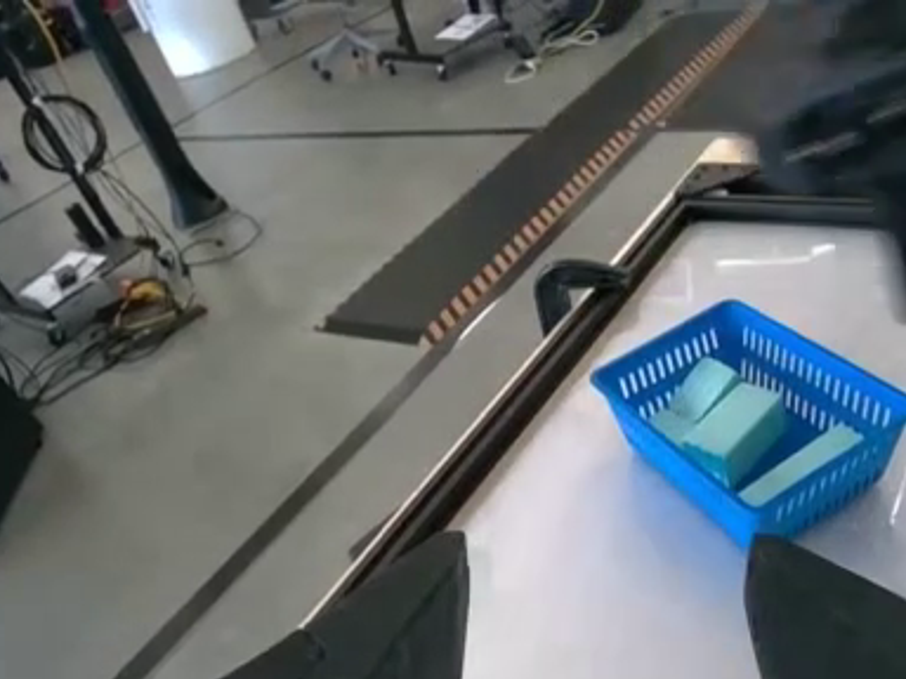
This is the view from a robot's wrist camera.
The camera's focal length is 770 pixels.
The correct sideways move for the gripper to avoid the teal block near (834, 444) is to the left.
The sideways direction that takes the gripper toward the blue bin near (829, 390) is right.
